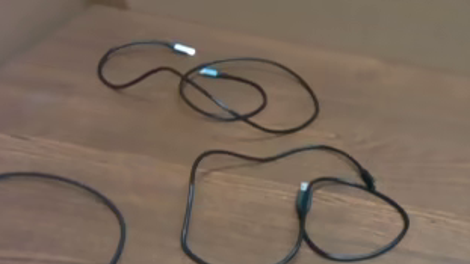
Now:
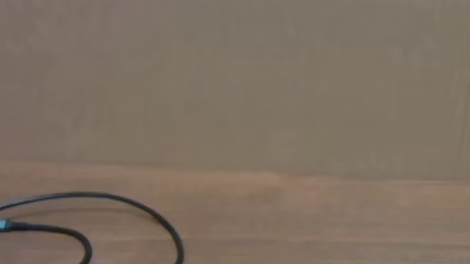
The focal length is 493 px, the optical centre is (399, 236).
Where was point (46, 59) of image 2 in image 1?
out of view
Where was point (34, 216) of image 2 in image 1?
[230, 70]
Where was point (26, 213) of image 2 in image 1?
[226, 67]
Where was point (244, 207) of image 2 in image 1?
[354, 82]
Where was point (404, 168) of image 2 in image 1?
[467, 68]
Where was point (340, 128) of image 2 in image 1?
[426, 33]
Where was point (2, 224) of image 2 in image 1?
[214, 72]
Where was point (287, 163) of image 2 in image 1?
[385, 53]
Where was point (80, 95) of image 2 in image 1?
out of view
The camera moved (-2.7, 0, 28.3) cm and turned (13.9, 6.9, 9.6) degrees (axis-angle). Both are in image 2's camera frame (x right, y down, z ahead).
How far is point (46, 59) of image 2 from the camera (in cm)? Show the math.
In image 1: out of view, so can't triangulate
Depth by eye ≈ 52.3 cm
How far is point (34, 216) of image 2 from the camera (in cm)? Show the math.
In image 1: (230, 70)
Lens distortion: too large to triangulate
Depth by eye ≈ 46.4 cm
